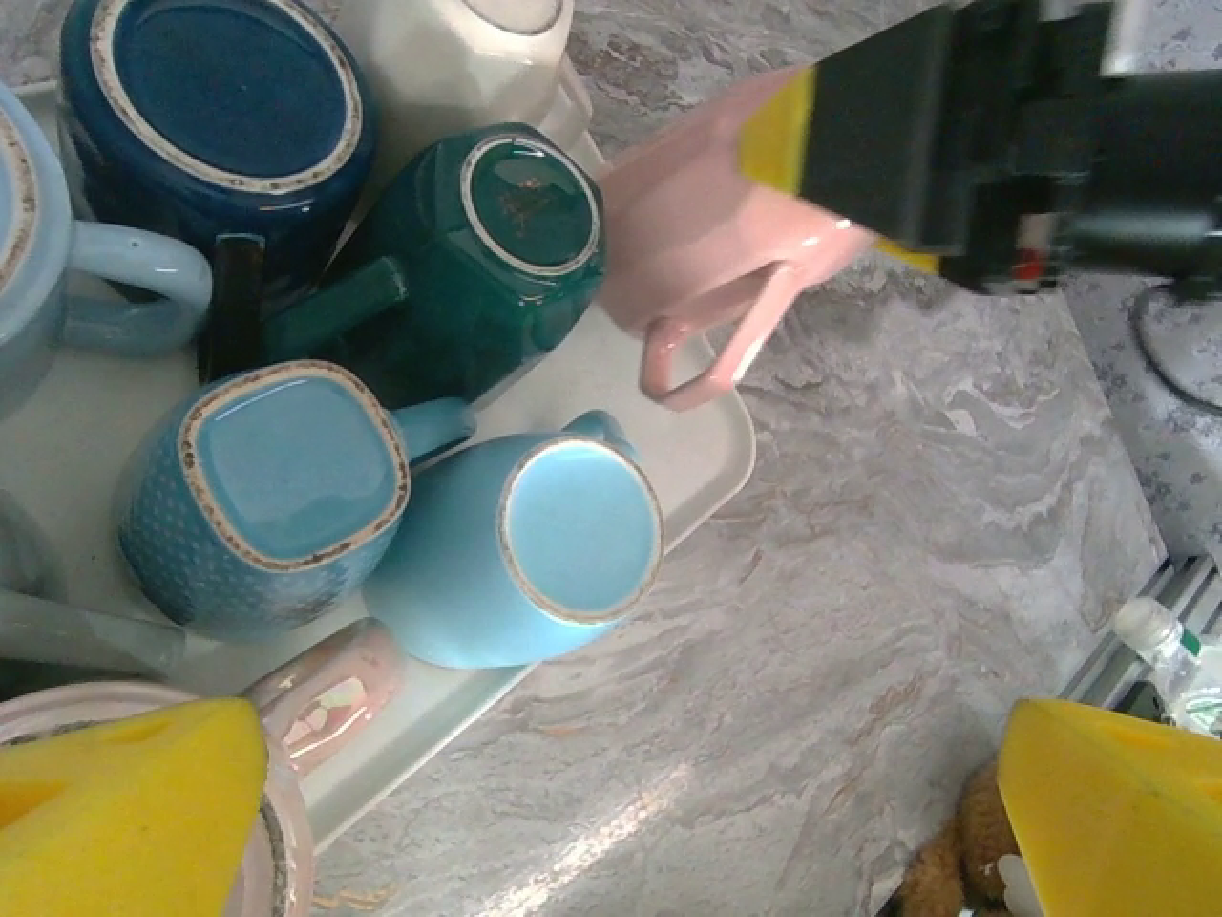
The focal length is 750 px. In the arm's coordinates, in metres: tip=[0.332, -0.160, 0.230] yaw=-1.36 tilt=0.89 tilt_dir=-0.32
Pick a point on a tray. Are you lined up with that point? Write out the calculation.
Tray: at (65, 447)
Going straight down, the gripper lands at: (383, 713)
Error right in the image ~ -0.089 m
Error up in the image ~ 0.081 m
Image right, in the arm's axes = (cos(yaw), sin(yaw)) = (cos(-1.36), sin(-1.36)) = (0.209, -0.978)
Image up, in the arm's axes = (-sin(yaw), cos(yaw)) = (0.978, 0.209)
Move = error right * image right + error up * image up = -0.089 * (0.209, -0.978) + 0.081 * (0.978, 0.209) = (0.061, 0.104) m
Goal = tip + move = (0.332, -0.160) + (0.061, 0.104) = (0.393, -0.056) m
Distance to move = sqrt(0.061**2 + 0.104**2) = 0.121 m
Lined up (within 0.02 m)? 0.121 >= 0.02, so no
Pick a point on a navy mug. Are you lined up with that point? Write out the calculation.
Navy mug: at (218, 115)
Going straight down, the gripper lands at: (383, 713)
Error right in the image ~ -0.061 m
Error up in the image ~ 0.161 m
Image right, in the arm's axes = (cos(yaw), sin(yaw)) = (cos(-1.36), sin(-1.36)) = (0.209, -0.978)
Image up, in the arm's axes = (-sin(yaw), cos(yaw)) = (0.978, 0.209)
Move = error right * image right + error up * image up = -0.061 * (0.209, -0.978) + 0.161 * (0.978, 0.209) = (0.145, 0.093) m
Goal = tip + move = (0.332, -0.160) + (0.145, 0.093) = (0.477, -0.067) m
Distance to move = sqrt(0.145**2 + 0.093**2) = 0.172 m
Lined up (within 0.02 m)? 0.172 >= 0.02, so no
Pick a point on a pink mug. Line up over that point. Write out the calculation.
Pink mug: at (711, 247)
Going straight down, the gripper lands at: (383, 713)
Error right in the image ~ 0.091 m
Error up in the image ~ 0.151 m
Image right, in the arm's axes = (cos(yaw), sin(yaw)) = (cos(-1.36), sin(-1.36)) = (0.209, -0.978)
Image up, in the arm's axes = (-sin(yaw), cos(yaw)) = (0.978, 0.209)
Move = error right * image right + error up * image up = 0.091 * (0.209, -0.978) + 0.151 * (0.978, 0.209) = (0.167, -0.057) m
Goal = tip + move = (0.332, -0.160) + (0.167, -0.057) = (0.499, -0.217) m
Distance to move = sqrt(0.167**2 + (-0.057)**2) = 0.176 m
Lined up already (within 0.02 m)? 0.176 >= 0.02, so no
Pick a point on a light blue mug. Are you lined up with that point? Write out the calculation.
Light blue mug: at (524, 553)
Going straight down, the gripper lands at: (383, 713)
Error right in the image ~ 0.033 m
Error up in the image ~ 0.043 m
Image right, in the arm's axes = (cos(yaw), sin(yaw)) = (cos(-1.36), sin(-1.36)) = (0.209, -0.978)
Image up, in the arm's axes = (-sin(yaw), cos(yaw)) = (0.978, 0.209)
Move = error right * image right + error up * image up = 0.033 * (0.209, -0.978) + 0.043 * (0.978, 0.209) = (0.049, -0.023) m
Goal = tip + move = (0.332, -0.160) + (0.049, -0.023) = (0.381, -0.183) m
Distance to move = sqrt(0.049**2 + (-0.023)**2) = 0.054 m
Lined up (within 0.02 m)? 0.054 >= 0.02, so no
